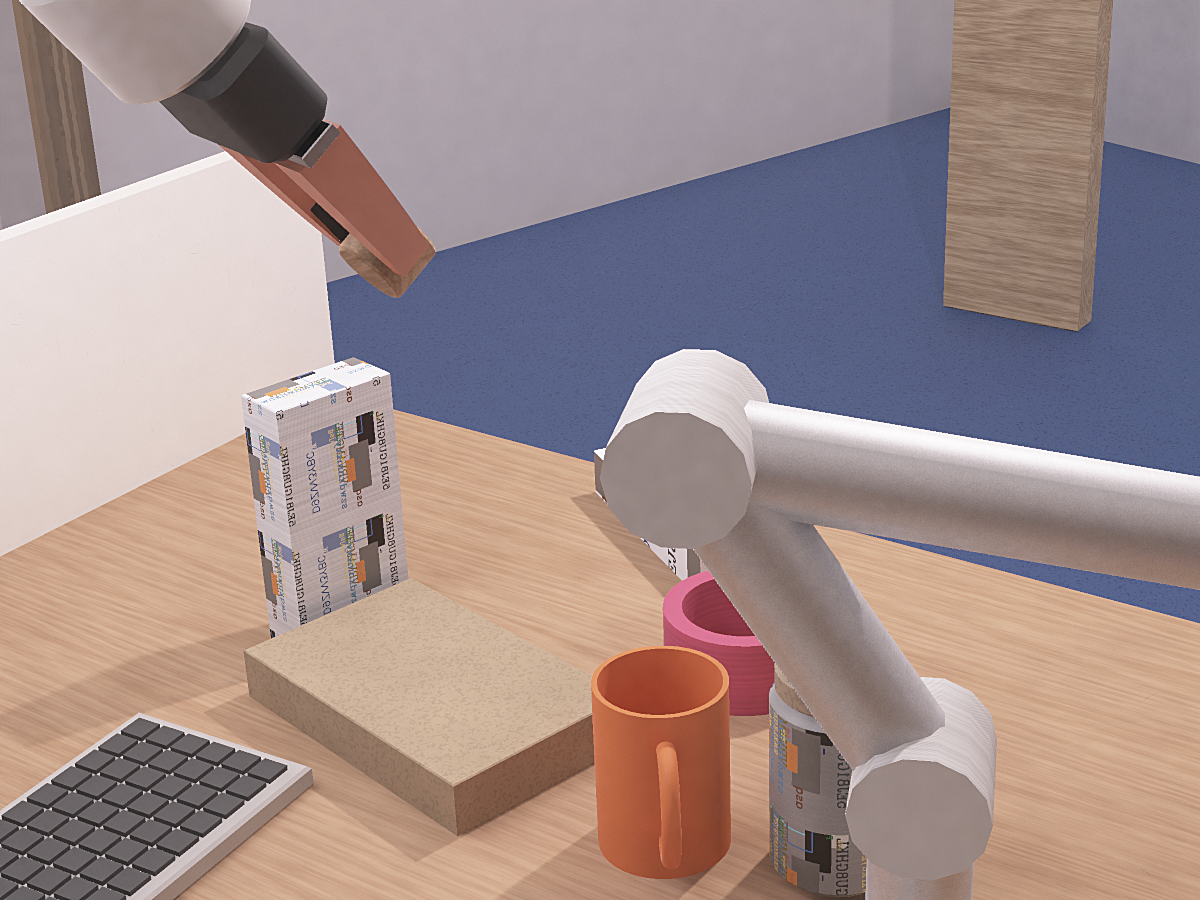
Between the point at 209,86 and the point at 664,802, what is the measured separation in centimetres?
43.7

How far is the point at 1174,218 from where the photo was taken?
4088mm

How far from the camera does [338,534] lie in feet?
4.092

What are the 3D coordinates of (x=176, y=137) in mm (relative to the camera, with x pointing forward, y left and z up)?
(3628, 773, 570)

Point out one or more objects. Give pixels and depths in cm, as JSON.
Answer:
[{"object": "mug", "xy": [662, 761], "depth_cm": 99.2}]

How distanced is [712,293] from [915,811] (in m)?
2.973

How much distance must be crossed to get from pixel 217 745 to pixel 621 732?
0.879 feet

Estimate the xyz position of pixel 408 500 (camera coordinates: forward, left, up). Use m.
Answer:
(1.469, 0.141, -0.037)

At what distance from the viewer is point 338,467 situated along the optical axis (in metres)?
1.231

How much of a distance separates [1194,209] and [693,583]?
318.4 centimetres

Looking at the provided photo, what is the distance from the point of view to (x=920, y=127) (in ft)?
15.665

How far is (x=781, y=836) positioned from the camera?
102.3 centimetres

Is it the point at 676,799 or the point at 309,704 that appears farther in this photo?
the point at 309,704

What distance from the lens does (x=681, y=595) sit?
1223mm

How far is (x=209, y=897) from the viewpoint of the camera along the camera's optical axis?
1045 mm

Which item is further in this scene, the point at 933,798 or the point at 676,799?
the point at 676,799

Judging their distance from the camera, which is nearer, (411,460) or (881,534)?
(881,534)

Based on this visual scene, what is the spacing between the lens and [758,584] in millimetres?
835
